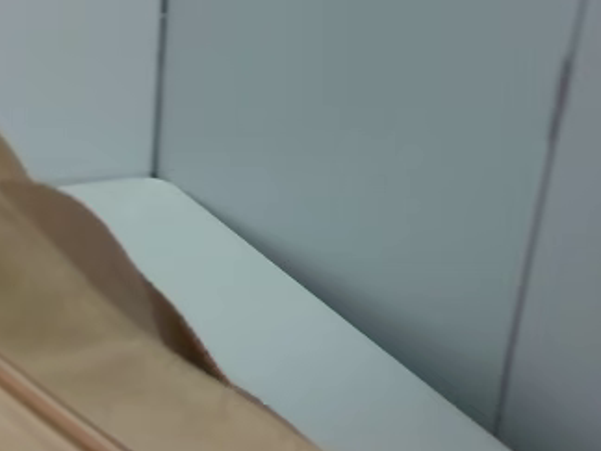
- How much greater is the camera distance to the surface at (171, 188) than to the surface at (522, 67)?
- 0.369 m.
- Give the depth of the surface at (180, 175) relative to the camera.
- 0.959 m.
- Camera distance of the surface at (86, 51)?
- 0.925 m.
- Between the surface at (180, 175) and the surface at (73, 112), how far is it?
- 0.103 m.
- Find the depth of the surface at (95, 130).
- 0.958 m.
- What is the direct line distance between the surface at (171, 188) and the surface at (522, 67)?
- 0.438 m.
